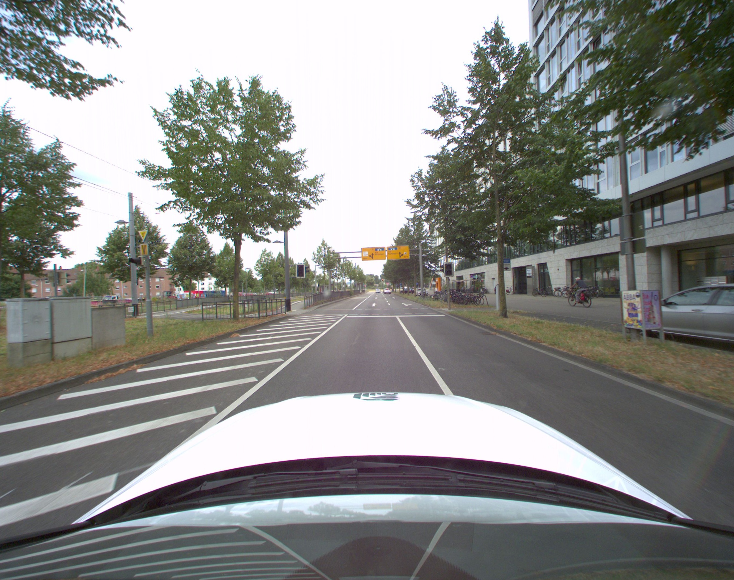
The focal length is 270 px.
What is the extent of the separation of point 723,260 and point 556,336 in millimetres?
21775

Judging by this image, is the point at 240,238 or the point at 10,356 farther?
the point at 240,238

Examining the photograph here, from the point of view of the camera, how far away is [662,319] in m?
7.00

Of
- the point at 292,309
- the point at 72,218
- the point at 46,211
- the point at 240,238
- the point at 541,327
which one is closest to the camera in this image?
the point at 541,327

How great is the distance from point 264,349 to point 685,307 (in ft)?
33.8

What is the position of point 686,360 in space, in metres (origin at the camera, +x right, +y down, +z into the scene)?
(5.38, 1.22, 4.70)

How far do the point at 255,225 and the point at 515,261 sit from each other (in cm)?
3398

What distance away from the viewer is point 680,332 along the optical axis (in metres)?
6.61

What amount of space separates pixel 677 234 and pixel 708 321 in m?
16.2

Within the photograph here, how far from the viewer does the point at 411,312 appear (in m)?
17.1

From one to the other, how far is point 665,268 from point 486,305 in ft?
37.8

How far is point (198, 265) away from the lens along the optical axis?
41.1 meters

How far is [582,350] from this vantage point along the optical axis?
569cm

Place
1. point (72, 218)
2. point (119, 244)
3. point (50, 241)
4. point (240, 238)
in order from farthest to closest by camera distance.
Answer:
point (119, 244)
point (50, 241)
point (72, 218)
point (240, 238)

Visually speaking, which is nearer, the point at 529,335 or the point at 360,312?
the point at 529,335

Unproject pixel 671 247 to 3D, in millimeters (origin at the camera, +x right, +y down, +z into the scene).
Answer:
(20552, -2787, 18853)

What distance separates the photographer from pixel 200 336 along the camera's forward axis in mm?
8292

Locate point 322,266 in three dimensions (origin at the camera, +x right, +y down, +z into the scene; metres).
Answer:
(-5.94, -2.52, 32.52)

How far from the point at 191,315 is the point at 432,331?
16482 mm

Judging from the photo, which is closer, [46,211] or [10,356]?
[10,356]

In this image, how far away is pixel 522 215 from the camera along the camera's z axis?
38.8 ft

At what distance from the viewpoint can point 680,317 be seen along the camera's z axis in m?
6.55

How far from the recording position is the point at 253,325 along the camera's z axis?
11.1m
